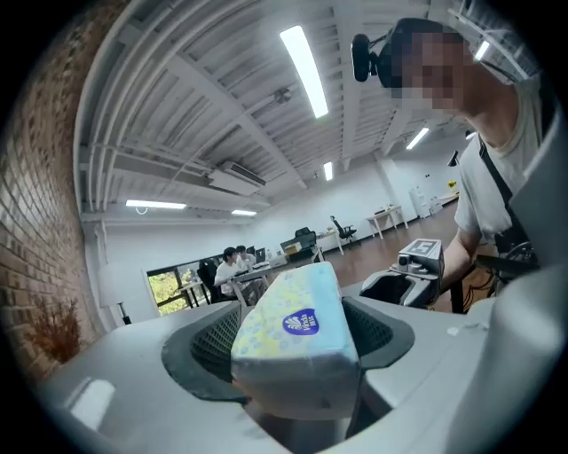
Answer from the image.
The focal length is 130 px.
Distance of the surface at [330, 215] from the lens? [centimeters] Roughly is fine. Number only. 425
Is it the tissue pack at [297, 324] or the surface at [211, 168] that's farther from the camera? surface at [211, 168]
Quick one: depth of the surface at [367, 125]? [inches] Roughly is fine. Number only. 93
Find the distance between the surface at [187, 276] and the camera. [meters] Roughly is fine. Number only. 3.13
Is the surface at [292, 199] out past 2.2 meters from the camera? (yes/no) yes
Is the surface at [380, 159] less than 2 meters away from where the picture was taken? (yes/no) no
